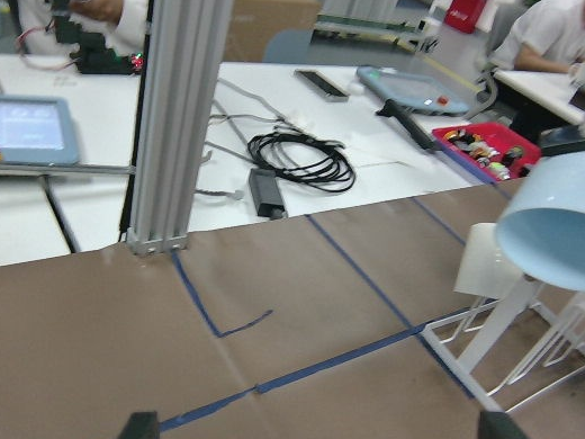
In three-dimensional space, how far apart are pixel (176, 299) and pixel (38, 420)? Roughly is fine. Reply in plain English.
The straight-line distance between pixel (176, 299) and pixel (38, 420) is 136 mm.
depth from camera for pixel (51, 383)
Roughly is fine. Reply in plain English.
The range from the camera to pixel (51, 383) is 390 mm.
700 mm: is pixel (213, 1) farther than that from the camera?
No.
Give me the depth of pixel (105, 346). Roughly is fine. Reply in plain English.
Looking through the camera, pixel (105, 346) is about 412 mm away.
